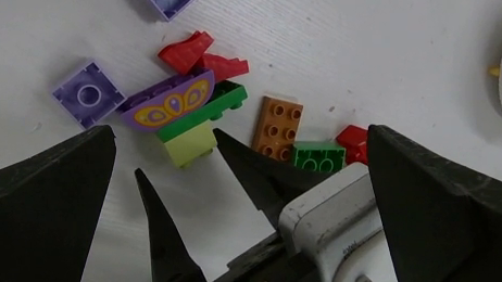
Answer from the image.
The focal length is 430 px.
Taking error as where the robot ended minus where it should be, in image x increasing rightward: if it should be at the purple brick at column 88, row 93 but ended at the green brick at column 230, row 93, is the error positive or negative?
Positive.
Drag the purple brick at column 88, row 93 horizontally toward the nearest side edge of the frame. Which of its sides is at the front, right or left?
Left.
